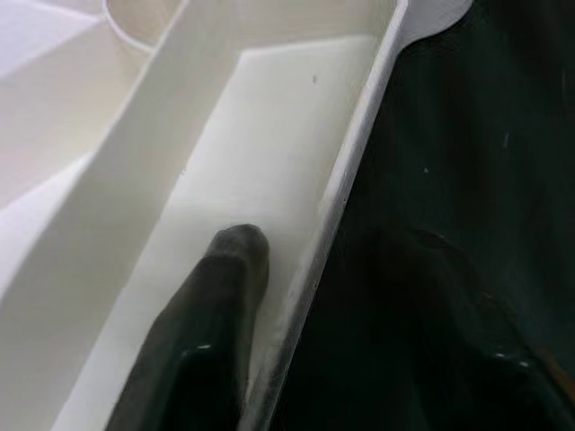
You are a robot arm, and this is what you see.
Measured from the camera, the spot at (143, 273) is 12 centimeters away.
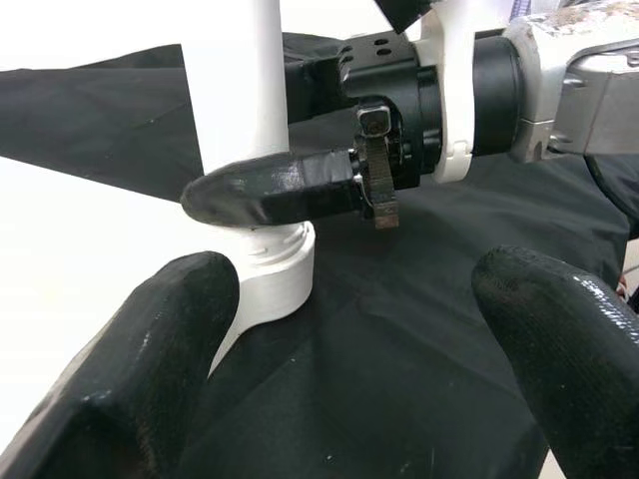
Measured from the camera, the spot at (379, 205) is 13 centimeters away.
